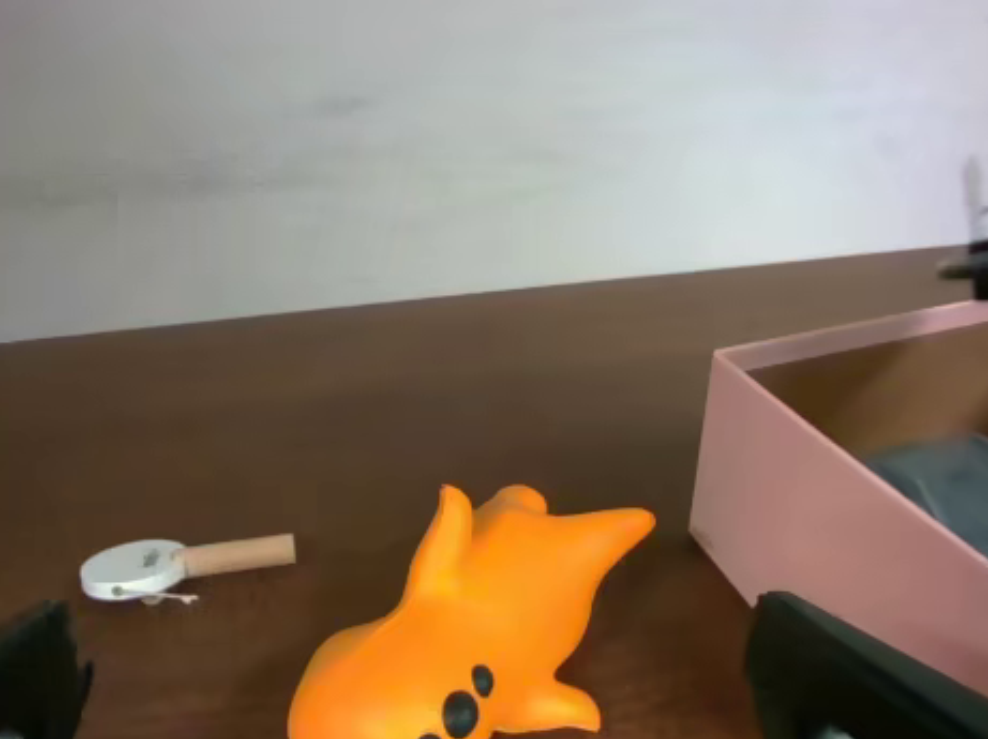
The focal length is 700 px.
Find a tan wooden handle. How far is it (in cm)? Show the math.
Position in the image: (256, 553)
Endpoints: (183, 563), (294, 548)
Size in pixels = sqrt((294 - 183)**2 + (563 - 548)**2) = 112 px
Real size ~ 5.3 cm
Distance from the camera = focal length * real size / size in pixels = 700 * 5.3 / 112 = 33.1 cm
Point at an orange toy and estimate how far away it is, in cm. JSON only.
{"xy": [427, 677], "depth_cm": 21.4}
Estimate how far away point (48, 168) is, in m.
0.55
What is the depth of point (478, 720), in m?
0.21
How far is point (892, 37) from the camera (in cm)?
53.3
